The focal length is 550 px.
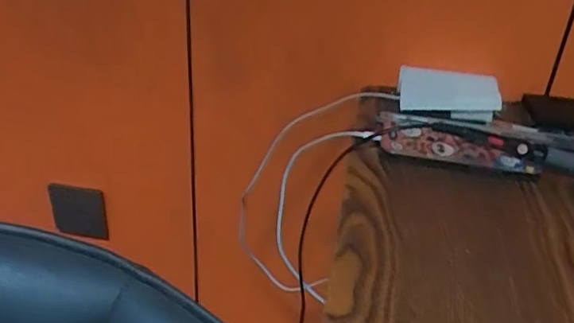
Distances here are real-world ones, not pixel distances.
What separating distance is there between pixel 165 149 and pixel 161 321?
0.784 feet

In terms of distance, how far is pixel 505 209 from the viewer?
42.2 centimetres

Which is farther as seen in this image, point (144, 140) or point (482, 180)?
point (144, 140)

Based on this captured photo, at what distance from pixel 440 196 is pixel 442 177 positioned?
29 millimetres

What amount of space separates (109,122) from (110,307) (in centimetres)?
24.0

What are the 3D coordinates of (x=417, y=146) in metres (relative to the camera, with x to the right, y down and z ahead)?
(0.112, -0.013, 0.467)

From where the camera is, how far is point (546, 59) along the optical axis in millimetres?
540

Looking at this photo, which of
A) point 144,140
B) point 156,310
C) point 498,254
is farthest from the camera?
point 144,140

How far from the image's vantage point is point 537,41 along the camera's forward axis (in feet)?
1.720

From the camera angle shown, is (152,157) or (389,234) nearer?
(389,234)

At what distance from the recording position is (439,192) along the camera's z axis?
43.6 centimetres

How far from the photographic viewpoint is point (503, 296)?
1.148 ft

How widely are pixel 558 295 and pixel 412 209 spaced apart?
115mm

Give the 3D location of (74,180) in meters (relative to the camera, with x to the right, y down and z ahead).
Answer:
(-0.312, 0.029, 0.800)

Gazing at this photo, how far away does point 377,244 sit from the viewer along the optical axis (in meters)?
0.379

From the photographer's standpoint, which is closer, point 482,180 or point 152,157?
point 482,180

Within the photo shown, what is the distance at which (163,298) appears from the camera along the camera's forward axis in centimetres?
49.9

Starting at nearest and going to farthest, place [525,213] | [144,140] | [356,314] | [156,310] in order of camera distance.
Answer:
[356,314]
[525,213]
[156,310]
[144,140]

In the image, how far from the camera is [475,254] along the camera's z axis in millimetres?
378

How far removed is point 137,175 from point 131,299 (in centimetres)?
29.6

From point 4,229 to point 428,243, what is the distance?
36.7cm

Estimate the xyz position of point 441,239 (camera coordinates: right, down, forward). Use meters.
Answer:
(0.111, 0.055, 0.390)

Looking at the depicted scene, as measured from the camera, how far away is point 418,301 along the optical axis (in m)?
0.341
